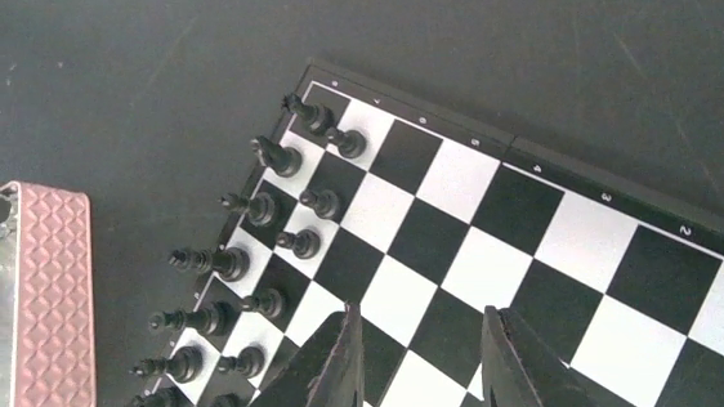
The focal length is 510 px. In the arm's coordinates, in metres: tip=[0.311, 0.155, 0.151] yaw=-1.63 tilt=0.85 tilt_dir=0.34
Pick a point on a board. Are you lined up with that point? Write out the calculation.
Board: at (685, 323)
Going straight down, the gripper lands at: (548, 330)
Offset right in the picture ≈ 0.051 m
Offset up in the picture ≈ 0.003 m
Picture right, in the arm's axes = (cos(yaw), sin(yaw)) = (cos(-1.63), sin(-1.63)) = (-0.059, -0.998)
Picture up, in the arm's axes = (-sin(yaw), cos(yaw)) = (0.998, -0.059)
Move = offset right × picture right + offset up × picture up = 0.051 × (-0.059, -0.998) + 0.003 × (0.998, -0.059) = (0.000, -0.051) m
Goal = tip + move = (0.311, 0.155) + (0.000, -0.051) = (0.311, 0.104) m
Length of the move = √(0.000² + (-0.051)²) = 0.051 m
Lined up (within 0.02 m)? 0.051 ≥ 0.02, so no
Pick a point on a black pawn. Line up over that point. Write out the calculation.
Black pawn: at (285, 160)
Going straight down, the gripper lands at: (548, 330)
Offset right in the picture ≈ -0.132 m
Offset up in the picture ≈ 0.088 m
Picture right, in the arm's axes = (cos(yaw), sin(yaw)) = (cos(-1.63), sin(-1.63)) = (-0.059, -0.998)
Picture up, in the arm's axes = (-sin(yaw), cos(yaw)) = (0.998, -0.059)
Move = offset right × picture right + offset up × picture up = -0.132 × (-0.059, -0.998) + 0.088 × (0.998, -0.059) = (0.096, 0.127) m
Goal = tip + move = (0.311, 0.155) + (0.096, 0.127) = (0.407, 0.282) m
Length of the move = √(0.096² + 0.127²) = 0.159 m
Lined up already (within 0.02 m)? 0.159 ≥ 0.02, so no
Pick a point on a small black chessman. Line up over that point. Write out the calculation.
Small black chessman: at (213, 320)
Going straight down, the gripper lands at: (548, 330)
Offset right in the picture ≈ -0.178 m
Offset up in the picture ≈ 0.005 m
Picture right, in the arm's axes = (cos(yaw), sin(yaw)) = (cos(-1.63), sin(-1.63)) = (-0.059, -0.998)
Picture up, in the arm's axes = (-sin(yaw), cos(yaw)) = (0.998, -0.059)
Move = offset right × picture right + offset up × picture up = -0.178 × (-0.059, -0.998) + 0.005 × (0.998, -0.059) = (0.015, 0.177) m
Goal = tip + move = (0.311, 0.155) + (0.015, 0.177) = (0.326, 0.332) m
Length of the move = √(0.015² + 0.177²) = 0.178 m
Lined up already (within 0.02 m)? 0.178 ≥ 0.02, so no
